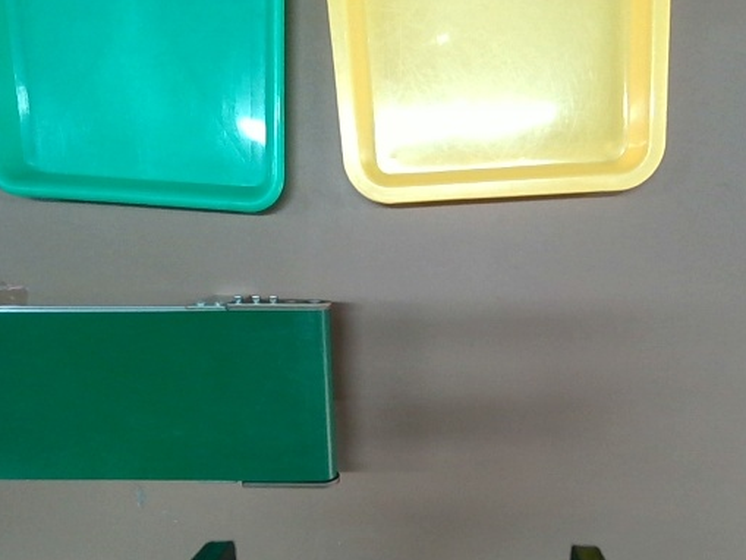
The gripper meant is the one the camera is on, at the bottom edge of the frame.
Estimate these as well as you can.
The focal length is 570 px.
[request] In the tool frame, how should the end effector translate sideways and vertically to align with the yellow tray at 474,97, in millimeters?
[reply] Right 38mm and up 237mm
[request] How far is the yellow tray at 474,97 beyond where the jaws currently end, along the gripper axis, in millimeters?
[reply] Around 343mm
